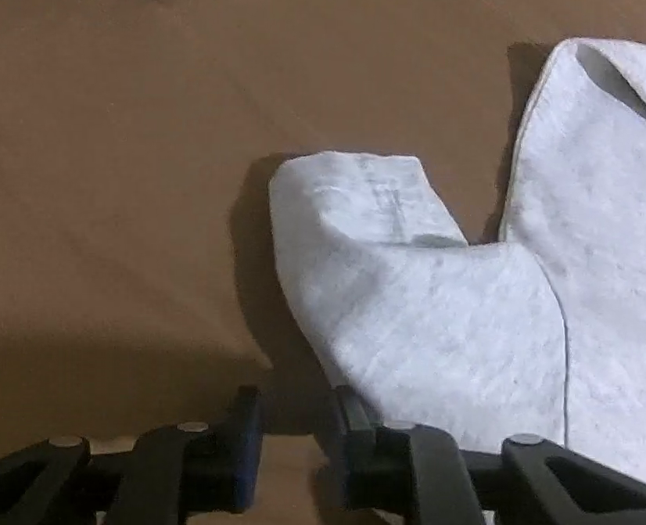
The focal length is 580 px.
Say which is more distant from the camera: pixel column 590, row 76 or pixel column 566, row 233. Pixel column 590, row 76 sits farther back.
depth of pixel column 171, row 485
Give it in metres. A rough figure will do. Depth: 0.08 metres.
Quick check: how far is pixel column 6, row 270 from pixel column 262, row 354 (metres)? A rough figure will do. Straight line: 0.09 metres.
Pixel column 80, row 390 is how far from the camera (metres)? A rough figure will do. Somewhere near 0.16 metres.
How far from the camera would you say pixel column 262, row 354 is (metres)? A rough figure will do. Somewhere near 0.18 metres.
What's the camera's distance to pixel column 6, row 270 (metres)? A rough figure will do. I'd estimate 0.17 metres.
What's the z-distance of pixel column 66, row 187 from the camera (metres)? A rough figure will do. Roughly 0.19 metres from the viewpoint.
